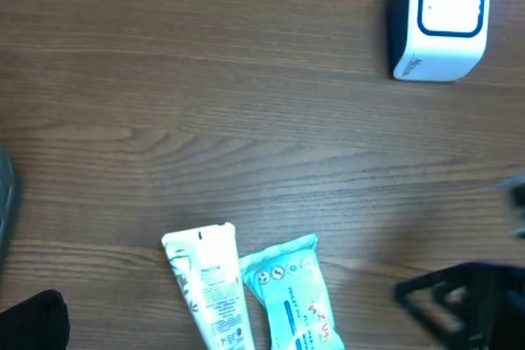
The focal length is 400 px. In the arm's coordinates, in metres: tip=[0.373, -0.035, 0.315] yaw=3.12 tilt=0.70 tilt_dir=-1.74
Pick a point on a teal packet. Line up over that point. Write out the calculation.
Teal packet: pixel (283, 277)
Where the gripper would land: (232, 279)
Error right in the image ~ 0.049 m
Error up in the image ~ 0.002 m
Image right, in the arm's axes = (cos(yaw), sin(yaw)) = (cos(3.12), sin(3.12)) = (-1.000, 0.022)
Image up, in the arm's axes = (-sin(yaw), cos(yaw)) = (-0.022, -1.000)
Move = error right * image right + error up * image up = 0.049 * (-1.000, 0.022) + 0.002 * (-0.022, -1.000) = (-0.049, -0.001) m
Target = tip + move = (0.373, -0.035) + (-0.049, -0.001) = (0.324, -0.036) m
Length of the move = sqrt((-0.049)**2 + (-0.001)**2) = 0.049 m
Lined up to begin with (within 0.02 m)? 0.049 >= 0.02, so no
